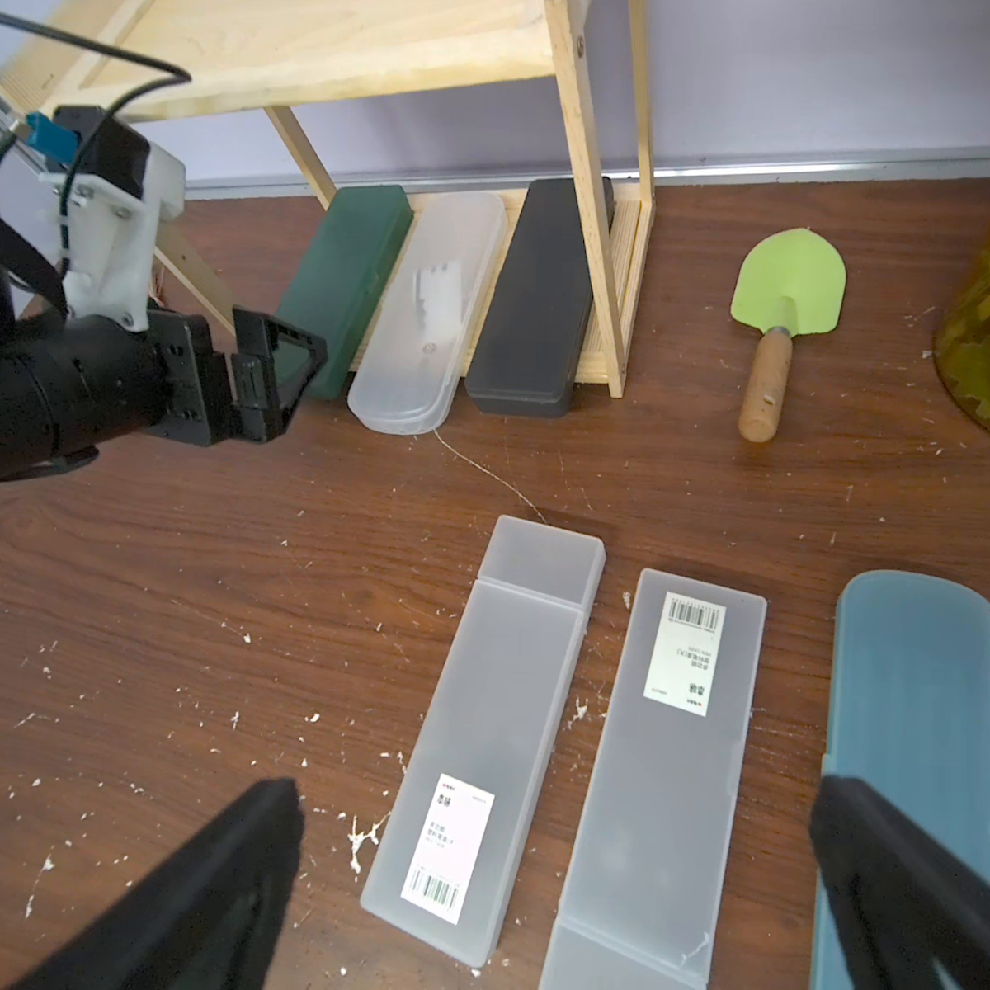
**Question:** What is the full left/right, up/down, forward/back move of the jaws toward the green trowel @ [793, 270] in cm? Answer in JSON. Use signs: + is left and down and forward.
**Answer:** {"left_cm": -18.8, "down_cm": -4.4, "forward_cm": 37.8}

**Question:** Fingertips to the black case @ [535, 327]: how far in cm? Answer in JSON.
**Answer:** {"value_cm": 34.4}

